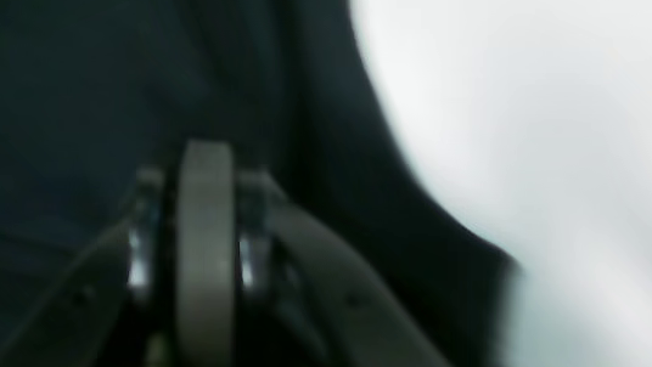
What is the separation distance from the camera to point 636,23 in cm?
16.4

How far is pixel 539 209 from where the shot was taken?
0.542 ft

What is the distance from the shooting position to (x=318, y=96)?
0.594ft

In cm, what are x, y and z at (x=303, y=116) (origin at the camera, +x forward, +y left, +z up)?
(18.0, 0.7, 1.7)

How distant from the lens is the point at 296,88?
0.599ft

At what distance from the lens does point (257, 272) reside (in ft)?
0.300

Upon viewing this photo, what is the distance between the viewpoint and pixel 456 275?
166 millimetres

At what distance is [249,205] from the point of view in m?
0.099

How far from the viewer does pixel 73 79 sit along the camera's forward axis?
21.4cm

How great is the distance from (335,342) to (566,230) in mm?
101

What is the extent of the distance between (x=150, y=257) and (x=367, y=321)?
1.23 inches

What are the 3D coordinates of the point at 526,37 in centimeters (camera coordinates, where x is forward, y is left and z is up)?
(17.1, -4.5, 3.4)

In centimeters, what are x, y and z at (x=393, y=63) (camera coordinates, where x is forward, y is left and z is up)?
(18.0, -1.6, 3.0)

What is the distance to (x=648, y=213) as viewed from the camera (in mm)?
159

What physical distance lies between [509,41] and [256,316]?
0.357 feet
